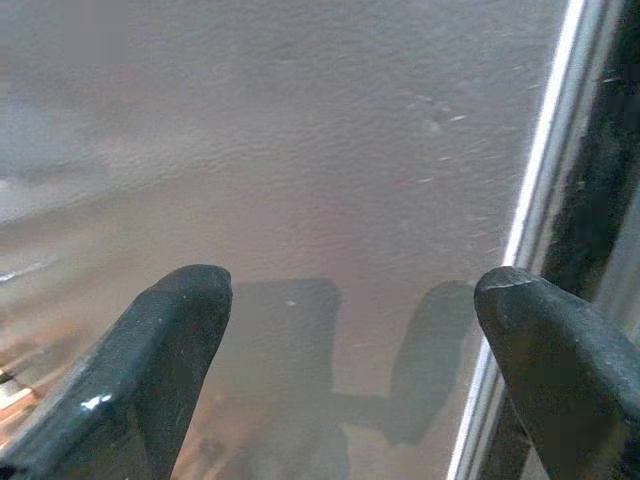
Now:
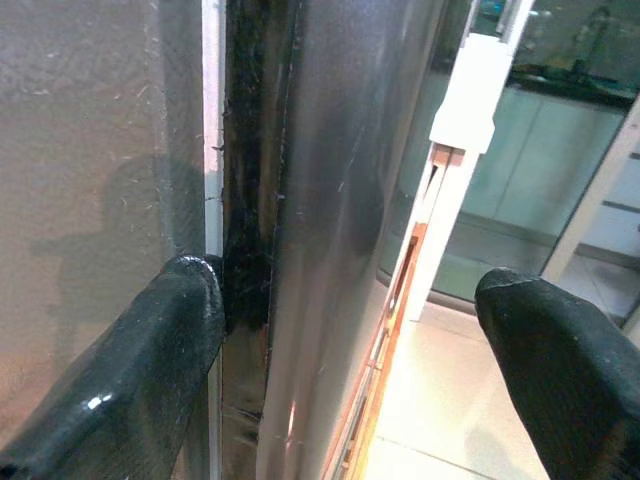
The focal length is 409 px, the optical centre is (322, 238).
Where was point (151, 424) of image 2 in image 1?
on the gripper
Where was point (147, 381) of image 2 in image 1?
on the gripper
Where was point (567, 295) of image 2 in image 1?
on the gripper
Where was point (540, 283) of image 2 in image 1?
on the gripper
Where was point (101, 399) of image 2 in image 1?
on the gripper
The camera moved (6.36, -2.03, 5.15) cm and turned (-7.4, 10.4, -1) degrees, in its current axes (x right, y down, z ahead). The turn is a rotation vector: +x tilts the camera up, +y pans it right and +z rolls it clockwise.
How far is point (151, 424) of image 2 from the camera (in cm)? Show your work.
Match in image 1: it moves with the camera, so can't triangulate
Depth ≈ 6.3 cm
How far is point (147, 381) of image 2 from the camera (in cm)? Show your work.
Match in image 1: it moves with the camera, so can't triangulate
Depth ≈ 6.1 cm
